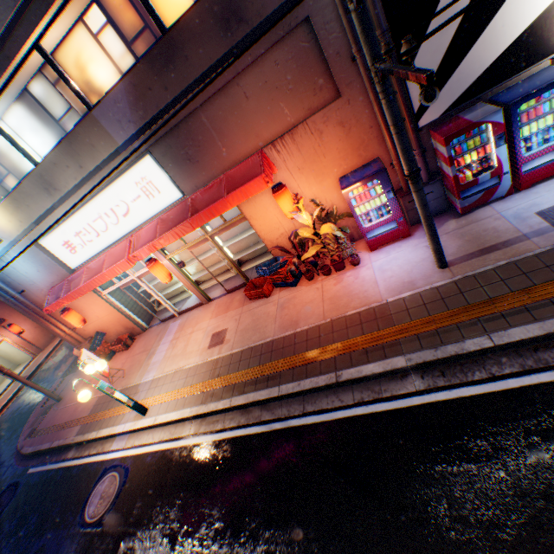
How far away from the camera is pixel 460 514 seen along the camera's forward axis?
3.52 metres

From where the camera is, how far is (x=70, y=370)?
47.1ft

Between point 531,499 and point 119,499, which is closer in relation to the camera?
point 531,499

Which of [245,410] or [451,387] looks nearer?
[451,387]

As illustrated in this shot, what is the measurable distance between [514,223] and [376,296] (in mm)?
3250

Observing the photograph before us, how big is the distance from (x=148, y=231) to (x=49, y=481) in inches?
337

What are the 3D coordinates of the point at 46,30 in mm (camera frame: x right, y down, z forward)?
(-5228, -5581, 6277)

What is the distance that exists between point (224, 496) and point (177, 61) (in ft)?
30.3

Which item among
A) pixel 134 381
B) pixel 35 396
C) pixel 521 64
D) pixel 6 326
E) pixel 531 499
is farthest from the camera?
pixel 6 326

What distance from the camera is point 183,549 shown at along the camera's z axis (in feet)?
16.6

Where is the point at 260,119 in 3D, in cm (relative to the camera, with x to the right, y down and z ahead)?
(-41, -403, 707)

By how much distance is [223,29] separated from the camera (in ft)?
19.2

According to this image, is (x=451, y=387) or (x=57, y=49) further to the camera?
(x=57, y=49)

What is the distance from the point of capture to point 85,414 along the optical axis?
1023 cm

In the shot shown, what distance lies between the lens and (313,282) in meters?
8.38

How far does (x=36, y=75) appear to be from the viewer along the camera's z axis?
7594 millimetres

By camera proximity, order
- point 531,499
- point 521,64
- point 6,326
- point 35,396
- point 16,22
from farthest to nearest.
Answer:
point 6,326, point 35,396, point 16,22, point 521,64, point 531,499

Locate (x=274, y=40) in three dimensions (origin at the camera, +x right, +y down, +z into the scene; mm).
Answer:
(-46, -5021, 5875)

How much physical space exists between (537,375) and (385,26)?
6621 mm

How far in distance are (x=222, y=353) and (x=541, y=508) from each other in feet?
22.7

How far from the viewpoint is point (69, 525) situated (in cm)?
701

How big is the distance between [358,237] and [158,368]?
26.6 ft

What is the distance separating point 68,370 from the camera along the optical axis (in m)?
14.5
